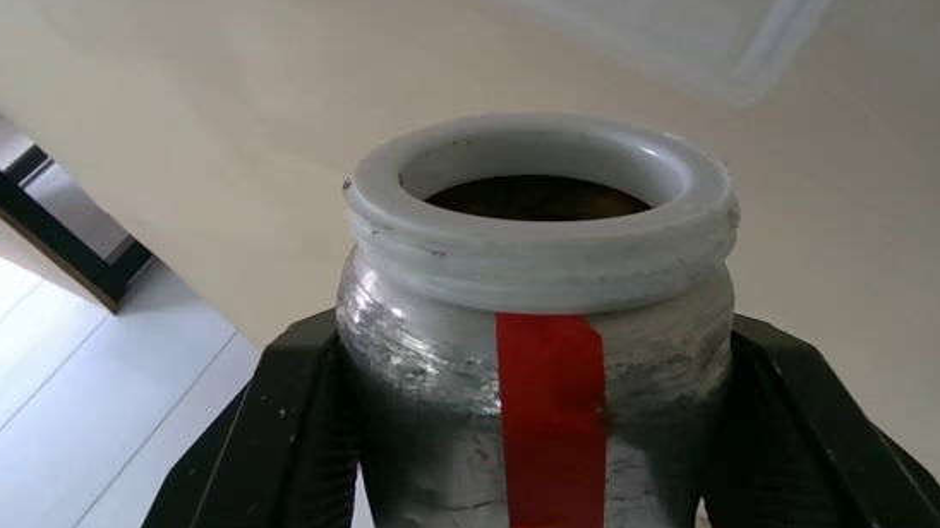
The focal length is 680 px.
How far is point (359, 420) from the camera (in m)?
0.082
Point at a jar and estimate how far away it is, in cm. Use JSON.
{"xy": [585, 225], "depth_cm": 6.3}
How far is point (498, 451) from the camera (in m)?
0.069
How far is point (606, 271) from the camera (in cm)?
6.3
